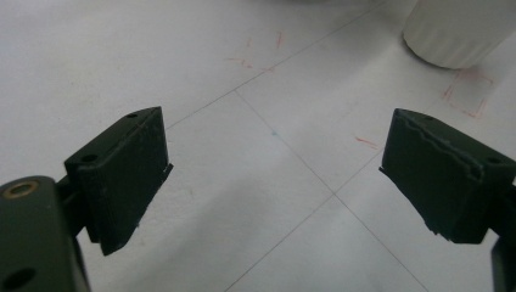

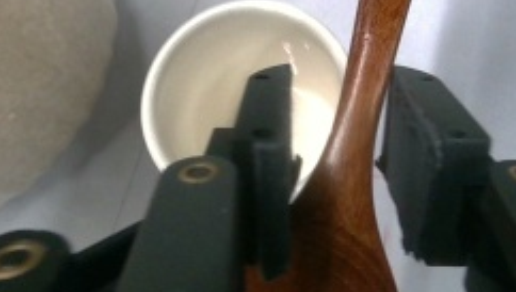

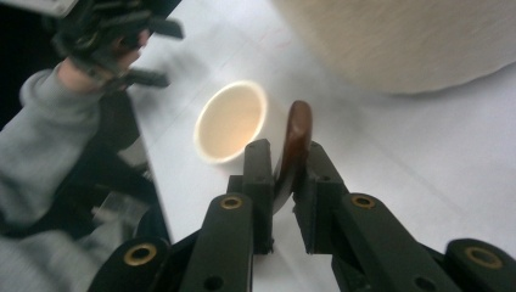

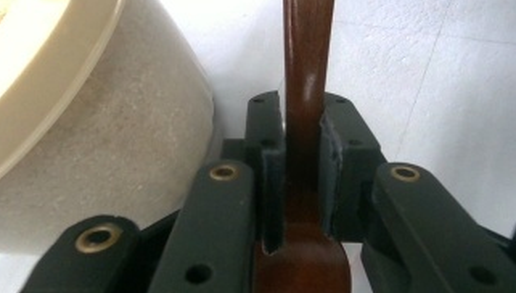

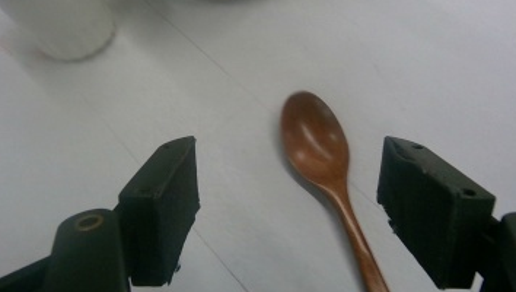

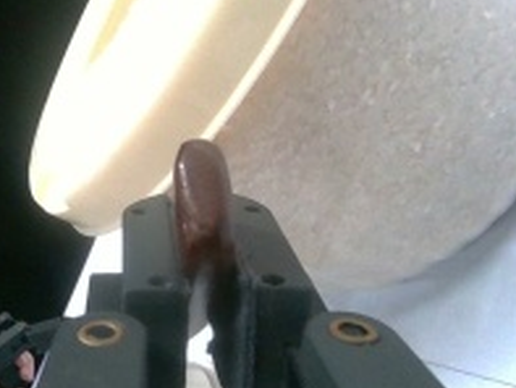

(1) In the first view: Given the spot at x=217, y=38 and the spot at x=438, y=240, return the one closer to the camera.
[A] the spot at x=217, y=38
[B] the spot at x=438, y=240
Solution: B
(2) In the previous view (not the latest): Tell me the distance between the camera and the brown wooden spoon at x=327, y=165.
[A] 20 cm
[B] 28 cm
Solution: A
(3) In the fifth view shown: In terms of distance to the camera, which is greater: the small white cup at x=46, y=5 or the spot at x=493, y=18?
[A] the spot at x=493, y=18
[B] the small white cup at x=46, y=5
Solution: A
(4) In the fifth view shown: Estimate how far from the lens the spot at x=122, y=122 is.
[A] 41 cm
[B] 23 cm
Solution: B
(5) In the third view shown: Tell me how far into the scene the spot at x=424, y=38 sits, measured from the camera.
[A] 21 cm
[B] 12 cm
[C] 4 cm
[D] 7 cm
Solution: B
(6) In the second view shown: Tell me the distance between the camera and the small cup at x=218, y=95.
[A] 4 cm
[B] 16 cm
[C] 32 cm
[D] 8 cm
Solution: B
